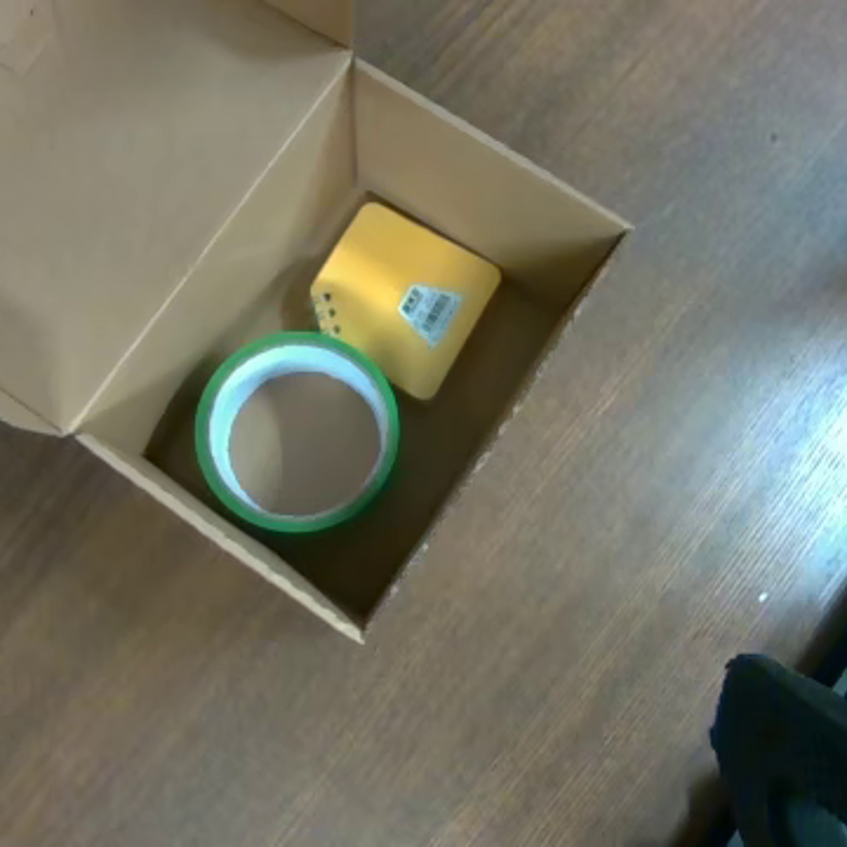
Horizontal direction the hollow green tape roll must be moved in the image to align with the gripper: right.
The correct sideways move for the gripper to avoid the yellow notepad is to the left.
